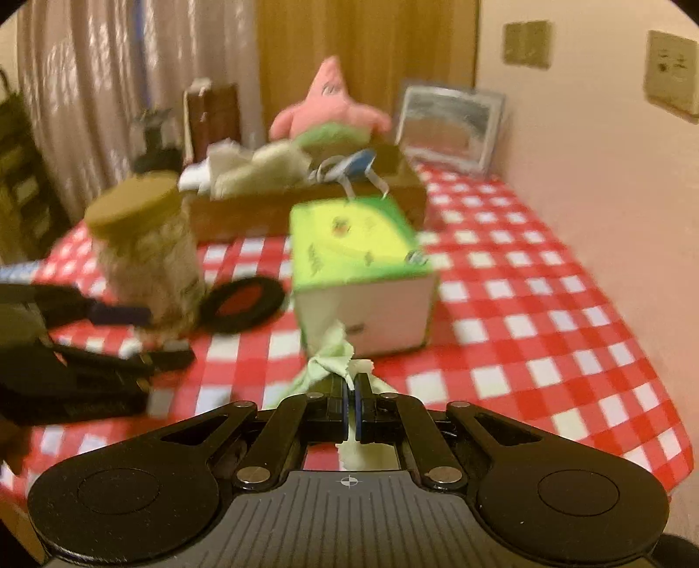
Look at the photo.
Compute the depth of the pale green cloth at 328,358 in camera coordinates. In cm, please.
About 16.1 cm.

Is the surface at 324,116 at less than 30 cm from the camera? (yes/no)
no

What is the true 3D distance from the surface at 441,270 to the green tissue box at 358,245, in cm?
Somewhere around 15.3 cm.

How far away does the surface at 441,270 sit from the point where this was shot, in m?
Roughly 0.348 m.

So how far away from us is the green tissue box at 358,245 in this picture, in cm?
Around 22.8 cm.

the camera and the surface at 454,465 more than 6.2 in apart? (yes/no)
no

